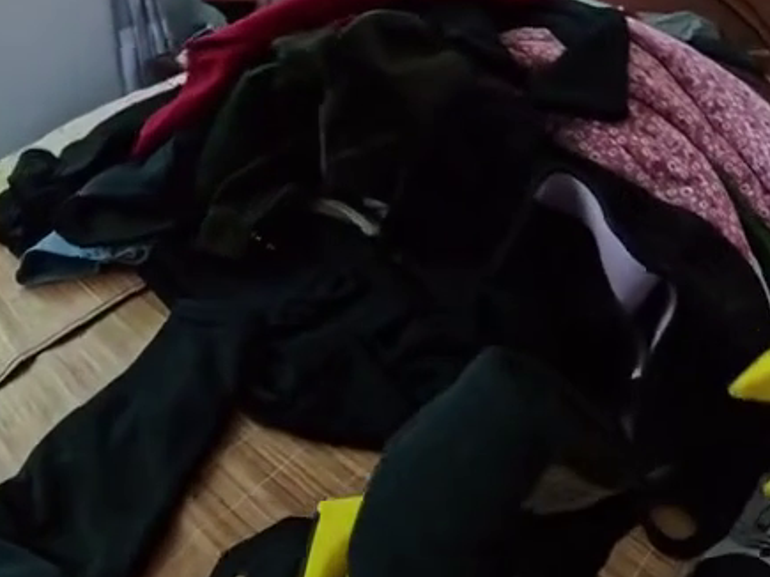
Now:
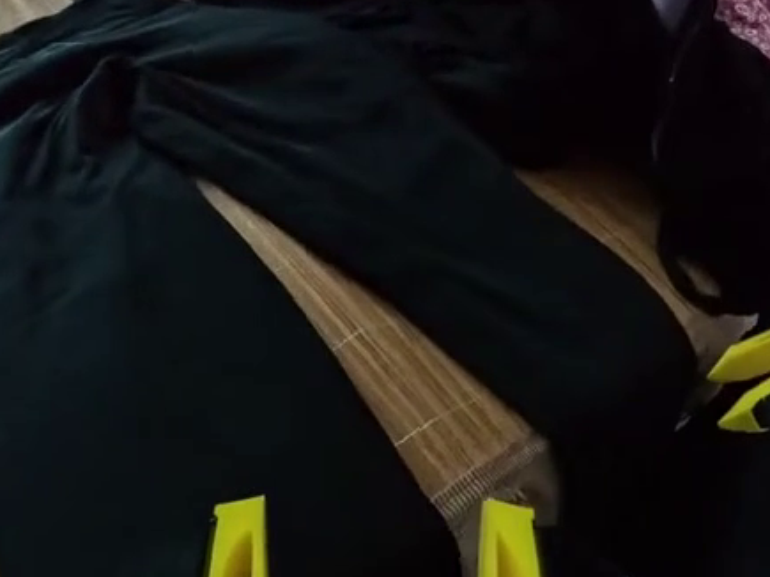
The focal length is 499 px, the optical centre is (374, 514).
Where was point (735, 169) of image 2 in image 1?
[699, 437]
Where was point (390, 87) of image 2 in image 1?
[379, 423]
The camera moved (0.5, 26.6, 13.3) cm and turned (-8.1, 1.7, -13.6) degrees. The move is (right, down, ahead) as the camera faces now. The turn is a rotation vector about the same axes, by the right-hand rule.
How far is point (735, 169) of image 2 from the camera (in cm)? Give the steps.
Match in image 1: (699, 437)
Lens distortion: too large to triangulate
Depth ≈ 33.3 cm
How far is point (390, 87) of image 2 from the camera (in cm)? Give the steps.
Match in image 1: (379, 423)
Lens distortion: too large to triangulate
Depth ≈ 40.8 cm
